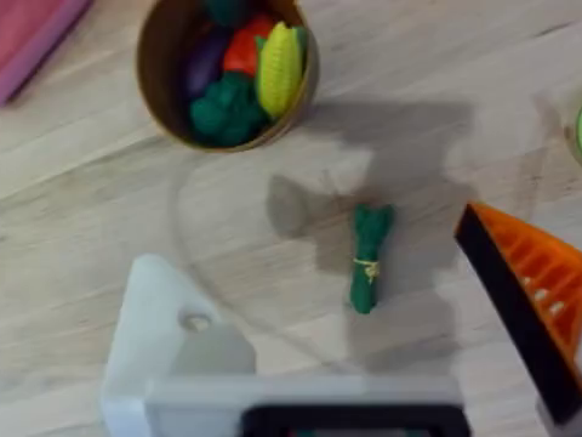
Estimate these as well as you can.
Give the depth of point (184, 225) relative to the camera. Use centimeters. About 46.3 centimetres.
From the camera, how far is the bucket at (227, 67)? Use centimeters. About 38.7 centimetres.
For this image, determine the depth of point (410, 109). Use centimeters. About 43.4 centimetres.
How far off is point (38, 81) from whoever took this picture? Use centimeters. About 48.6 centimetres.
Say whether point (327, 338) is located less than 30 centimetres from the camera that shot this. No.
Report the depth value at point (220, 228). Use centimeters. About 45.8 centimetres.
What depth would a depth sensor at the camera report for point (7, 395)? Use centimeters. About 48.6 centimetres.
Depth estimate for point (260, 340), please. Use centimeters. About 44.9 centimetres.
